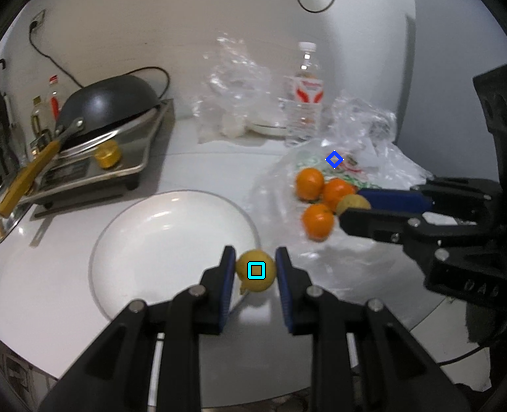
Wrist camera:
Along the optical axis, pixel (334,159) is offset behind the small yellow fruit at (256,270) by 199mm.
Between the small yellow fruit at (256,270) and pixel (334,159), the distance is 263mm.
